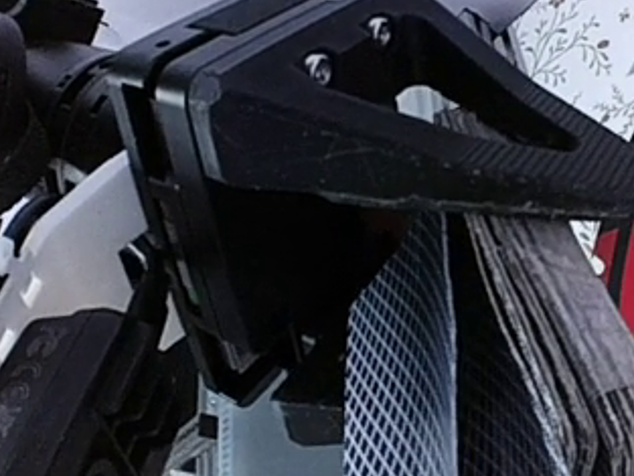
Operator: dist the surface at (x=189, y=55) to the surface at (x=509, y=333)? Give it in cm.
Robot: Around 7.9 centimetres, point to point.
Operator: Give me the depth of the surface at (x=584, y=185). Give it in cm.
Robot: Around 10.9 centimetres.
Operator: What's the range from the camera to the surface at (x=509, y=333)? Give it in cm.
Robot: I'd estimate 10.0 centimetres.
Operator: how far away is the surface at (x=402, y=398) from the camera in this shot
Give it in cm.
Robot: It's 12.2 centimetres away.
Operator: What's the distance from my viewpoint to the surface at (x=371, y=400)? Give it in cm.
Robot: The surface at (x=371, y=400) sits about 13.0 centimetres away.
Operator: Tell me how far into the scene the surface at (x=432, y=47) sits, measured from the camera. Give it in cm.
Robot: I'd estimate 14.4 centimetres.
